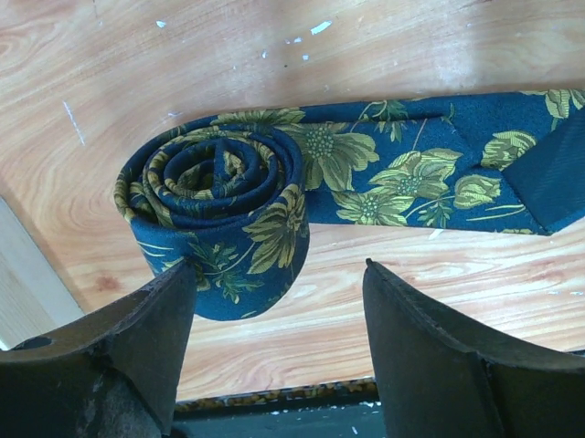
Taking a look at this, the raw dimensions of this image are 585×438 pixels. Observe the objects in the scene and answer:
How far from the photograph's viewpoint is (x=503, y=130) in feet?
0.544

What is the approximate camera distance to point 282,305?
0.241 meters

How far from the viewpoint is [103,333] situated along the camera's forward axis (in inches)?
3.06

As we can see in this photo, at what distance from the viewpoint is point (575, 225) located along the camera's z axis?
0.195 m

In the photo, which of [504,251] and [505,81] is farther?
[504,251]

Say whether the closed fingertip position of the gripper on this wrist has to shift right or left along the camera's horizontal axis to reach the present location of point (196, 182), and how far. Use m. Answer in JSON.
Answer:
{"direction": "left", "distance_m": 0.035}

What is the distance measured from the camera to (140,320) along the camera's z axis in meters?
0.087

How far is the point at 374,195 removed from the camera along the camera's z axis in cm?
18.7

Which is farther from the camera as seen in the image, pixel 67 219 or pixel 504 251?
pixel 67 219

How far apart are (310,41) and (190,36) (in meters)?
0.053

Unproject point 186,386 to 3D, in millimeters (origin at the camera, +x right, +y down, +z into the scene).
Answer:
(-79, 125, 291)

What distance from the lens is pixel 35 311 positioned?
9.11 inches

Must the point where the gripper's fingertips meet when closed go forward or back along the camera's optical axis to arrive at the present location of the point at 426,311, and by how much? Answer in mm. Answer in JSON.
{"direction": "back", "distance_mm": 53}

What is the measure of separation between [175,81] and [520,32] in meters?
0.148

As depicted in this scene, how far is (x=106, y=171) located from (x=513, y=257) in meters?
0.221

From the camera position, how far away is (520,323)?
227 mm

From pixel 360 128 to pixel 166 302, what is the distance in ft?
0.364

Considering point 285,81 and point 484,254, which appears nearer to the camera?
point 285,81

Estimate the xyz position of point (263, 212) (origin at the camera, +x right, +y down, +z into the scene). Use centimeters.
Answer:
(-1.0, -0.2, 13.5)

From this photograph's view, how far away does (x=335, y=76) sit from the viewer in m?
0.175

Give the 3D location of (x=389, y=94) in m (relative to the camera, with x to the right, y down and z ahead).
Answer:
(0.043, -0.055, 0.176)

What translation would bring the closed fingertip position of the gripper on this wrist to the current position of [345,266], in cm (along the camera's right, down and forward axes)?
(3.5, 0.8, 7.4)

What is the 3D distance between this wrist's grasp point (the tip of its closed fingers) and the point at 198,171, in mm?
53

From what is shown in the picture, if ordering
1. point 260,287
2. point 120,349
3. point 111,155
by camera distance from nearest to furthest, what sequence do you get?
point 120,349
point 260,287
point 111,155

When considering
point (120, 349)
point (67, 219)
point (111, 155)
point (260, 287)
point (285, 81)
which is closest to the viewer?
point (120, 349)

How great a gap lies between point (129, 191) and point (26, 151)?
105mm

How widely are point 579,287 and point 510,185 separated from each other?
0.268 ft
